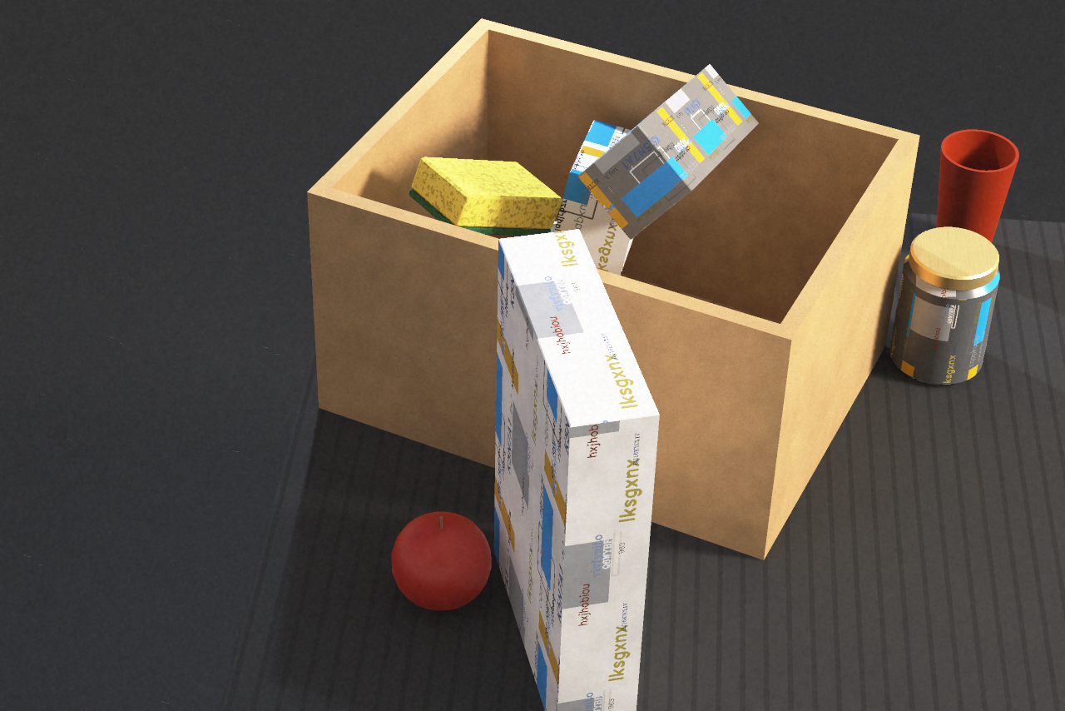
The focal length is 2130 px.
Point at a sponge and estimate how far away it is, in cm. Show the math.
Pixel: (485, 196)
Edge pixels: (408, 193), (561, 201)
Size in the image = sqrt((561 - 408)^2 + (201 - 193)^2) = 153 px
Real size ≈ 12.4 cm
Depth = focal length * real size / size in the image = 2130 * 12.4 / 153 = 172.6 cm
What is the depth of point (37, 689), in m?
2.369
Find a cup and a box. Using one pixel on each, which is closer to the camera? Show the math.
Cup: pixel (974, 180), depth ≈ 189.6 cm
Box: pixel (669, 152), depth ≈ 162.2 cm
Depths: 162.2 < 189.6
Closer to the camera: box
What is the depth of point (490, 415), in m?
1.702
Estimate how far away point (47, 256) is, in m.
2.995
